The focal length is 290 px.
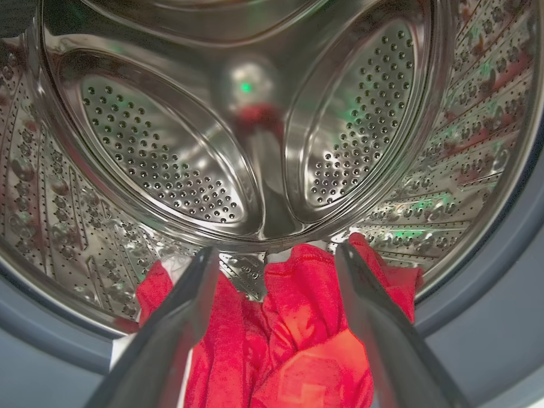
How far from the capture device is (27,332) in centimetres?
16.7

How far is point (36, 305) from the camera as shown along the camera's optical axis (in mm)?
183

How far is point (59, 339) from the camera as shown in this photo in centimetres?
17.6

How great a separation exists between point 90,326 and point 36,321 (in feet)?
0.10

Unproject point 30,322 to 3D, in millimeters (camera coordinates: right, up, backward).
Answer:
(-146, -71, -173)

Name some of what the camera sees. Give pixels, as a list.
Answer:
- drum (172, 143)

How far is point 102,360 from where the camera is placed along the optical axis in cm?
17.9

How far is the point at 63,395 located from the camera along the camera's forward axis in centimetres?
15.3

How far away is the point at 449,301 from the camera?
0.508 ft

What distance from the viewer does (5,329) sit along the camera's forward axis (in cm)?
16.0

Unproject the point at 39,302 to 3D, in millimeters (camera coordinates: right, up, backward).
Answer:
(-150, -63, -186)

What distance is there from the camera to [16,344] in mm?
159
